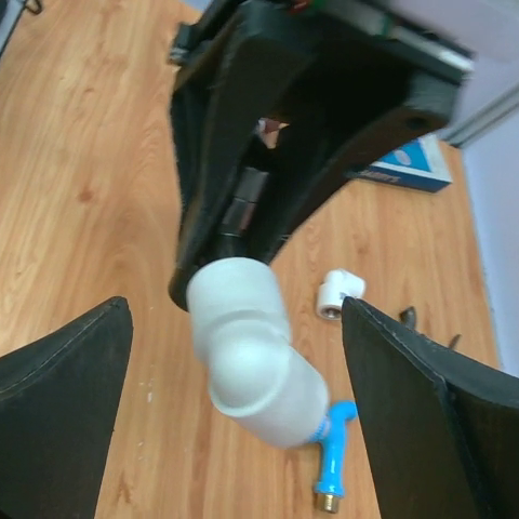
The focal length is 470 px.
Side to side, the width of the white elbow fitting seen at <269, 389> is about three centimetres.
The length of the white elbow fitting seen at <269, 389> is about seven centimetres.
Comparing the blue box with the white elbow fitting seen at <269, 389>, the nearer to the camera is the white elbow fitting.
